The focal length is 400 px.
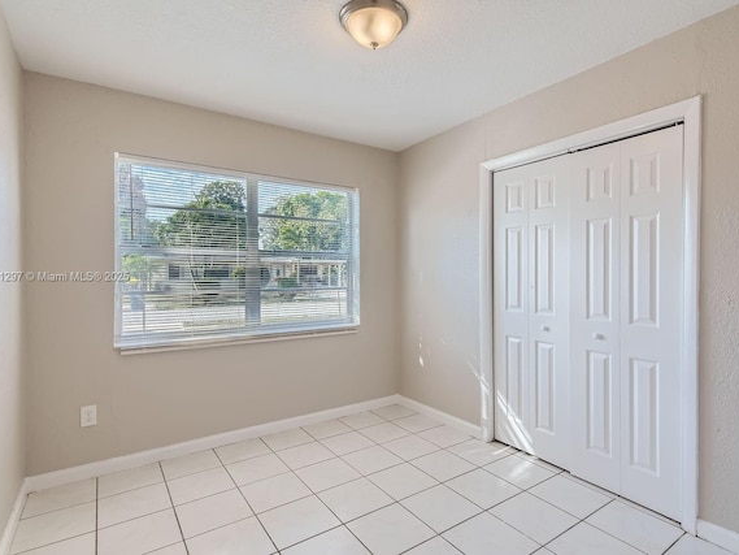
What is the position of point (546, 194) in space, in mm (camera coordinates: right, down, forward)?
(1187, -559, 2623)

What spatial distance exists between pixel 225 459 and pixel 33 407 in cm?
117

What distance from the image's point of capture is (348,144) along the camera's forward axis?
11.9 feet

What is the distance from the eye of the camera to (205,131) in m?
2.94

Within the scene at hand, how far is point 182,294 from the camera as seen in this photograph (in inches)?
113

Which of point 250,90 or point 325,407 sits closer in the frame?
point 250,90

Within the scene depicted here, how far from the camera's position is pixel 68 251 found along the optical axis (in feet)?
8.22

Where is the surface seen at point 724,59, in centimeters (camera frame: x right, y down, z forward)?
(165, -102, 180)

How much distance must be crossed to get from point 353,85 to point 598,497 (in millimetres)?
2879

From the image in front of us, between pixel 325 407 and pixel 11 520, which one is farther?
pixel 325 407

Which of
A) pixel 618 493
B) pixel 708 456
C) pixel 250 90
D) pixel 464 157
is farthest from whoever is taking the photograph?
pixel 464 157

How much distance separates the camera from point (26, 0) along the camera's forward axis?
5.98ft

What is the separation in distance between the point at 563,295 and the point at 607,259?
362mm

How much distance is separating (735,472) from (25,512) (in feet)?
11.7

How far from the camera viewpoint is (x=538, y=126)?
8.56 feet

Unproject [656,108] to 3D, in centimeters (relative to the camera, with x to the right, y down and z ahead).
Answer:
(150, -88, 203)

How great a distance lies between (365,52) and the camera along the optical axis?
2183 millimetres

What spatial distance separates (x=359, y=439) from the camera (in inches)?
121

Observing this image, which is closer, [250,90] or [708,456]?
[708,456]

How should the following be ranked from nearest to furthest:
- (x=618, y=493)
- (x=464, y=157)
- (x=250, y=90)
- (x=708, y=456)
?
(x=708, y=456) → (x=618, y=493) → (x=250, y=90) → (x=464, y=157)

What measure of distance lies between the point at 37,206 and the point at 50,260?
0.33m

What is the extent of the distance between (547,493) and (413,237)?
2.27 metres

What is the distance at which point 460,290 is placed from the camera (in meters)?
3.24
